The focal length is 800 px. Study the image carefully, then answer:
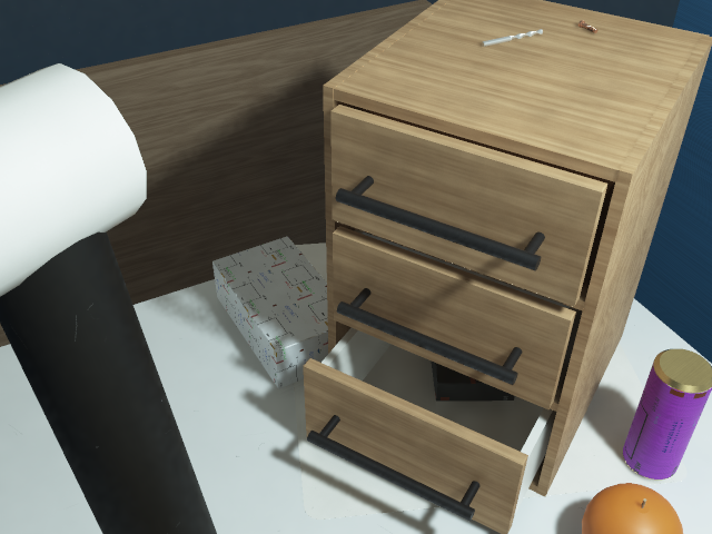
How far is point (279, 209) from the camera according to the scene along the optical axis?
4.259 ft

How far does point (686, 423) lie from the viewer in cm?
71.8

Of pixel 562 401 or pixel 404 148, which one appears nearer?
pixel 404 148

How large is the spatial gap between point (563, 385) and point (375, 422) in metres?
0.169

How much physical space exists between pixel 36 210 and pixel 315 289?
1.909ft

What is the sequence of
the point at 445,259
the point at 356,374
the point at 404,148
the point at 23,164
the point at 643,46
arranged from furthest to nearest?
the point at 356,374 > the point at 643,46 > the point at 445,259 > the point at 404,148 > the point at 23,164

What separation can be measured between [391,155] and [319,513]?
348 mm

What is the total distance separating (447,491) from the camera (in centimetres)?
72.4

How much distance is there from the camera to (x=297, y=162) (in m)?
1.261

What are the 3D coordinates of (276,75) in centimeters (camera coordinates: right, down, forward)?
(-11.4, -27.6, 115.1)

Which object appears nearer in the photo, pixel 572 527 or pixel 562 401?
pixel 562 401

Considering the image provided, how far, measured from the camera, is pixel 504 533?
715mm

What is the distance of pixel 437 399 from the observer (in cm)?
83.3

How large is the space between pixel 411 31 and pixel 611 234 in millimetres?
266

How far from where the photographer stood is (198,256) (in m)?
1.274

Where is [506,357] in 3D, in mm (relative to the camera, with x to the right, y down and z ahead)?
(126, 76, 667)

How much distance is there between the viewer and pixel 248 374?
0.879 meters
